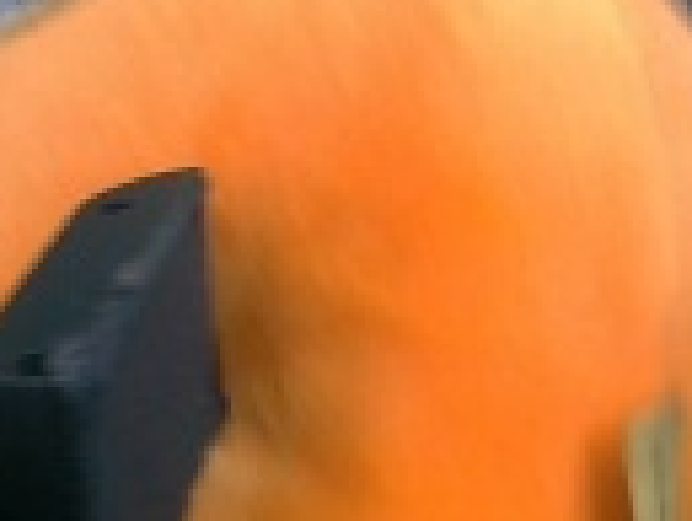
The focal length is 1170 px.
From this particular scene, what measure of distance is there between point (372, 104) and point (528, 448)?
0.127 ft

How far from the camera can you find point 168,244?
0.08 metres

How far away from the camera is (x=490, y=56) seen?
0.339ft

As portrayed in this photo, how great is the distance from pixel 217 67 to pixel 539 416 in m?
0.04

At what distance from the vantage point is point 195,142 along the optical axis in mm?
96

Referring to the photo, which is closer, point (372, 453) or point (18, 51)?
point (372, 453)

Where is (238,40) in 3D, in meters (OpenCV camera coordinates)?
(-0.010, -0.021, 0.109)

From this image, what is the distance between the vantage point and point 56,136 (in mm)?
97

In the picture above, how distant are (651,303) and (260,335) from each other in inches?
1.10

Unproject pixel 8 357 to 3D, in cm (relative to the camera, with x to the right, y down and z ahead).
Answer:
(-1.9, 0.5, 6.6)

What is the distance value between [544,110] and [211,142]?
0.03 meters

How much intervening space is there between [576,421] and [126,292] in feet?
0.10

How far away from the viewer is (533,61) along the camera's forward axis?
10.3cm

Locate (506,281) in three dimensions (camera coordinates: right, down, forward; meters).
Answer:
(0.011, 0.001, 0.081)

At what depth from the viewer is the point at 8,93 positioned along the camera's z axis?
3.91 inches

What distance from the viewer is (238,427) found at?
8.3 cm

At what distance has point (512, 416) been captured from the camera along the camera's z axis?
0.08m

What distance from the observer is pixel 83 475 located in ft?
0.21

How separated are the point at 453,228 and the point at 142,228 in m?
0.02
